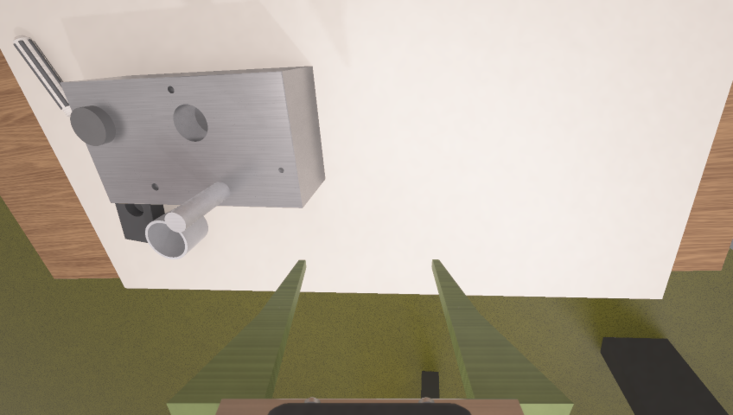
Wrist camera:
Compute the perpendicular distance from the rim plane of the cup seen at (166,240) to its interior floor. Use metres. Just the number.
0.034
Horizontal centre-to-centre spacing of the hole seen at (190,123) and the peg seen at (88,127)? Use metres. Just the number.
0.081
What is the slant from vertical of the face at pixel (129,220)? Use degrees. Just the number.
90
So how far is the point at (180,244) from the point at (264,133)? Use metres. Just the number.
0.206
